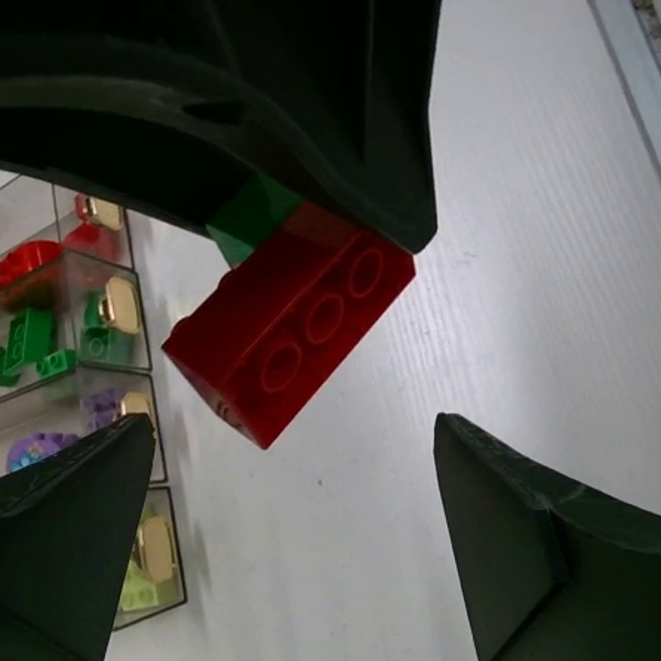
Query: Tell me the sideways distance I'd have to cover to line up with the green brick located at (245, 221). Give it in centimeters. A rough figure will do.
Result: left: 1 cm
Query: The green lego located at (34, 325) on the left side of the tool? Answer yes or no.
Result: yes
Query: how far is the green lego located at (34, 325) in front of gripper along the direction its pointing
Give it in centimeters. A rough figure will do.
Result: about 23 cm
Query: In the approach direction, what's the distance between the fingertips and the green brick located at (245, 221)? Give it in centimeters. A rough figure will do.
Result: about 4 cm
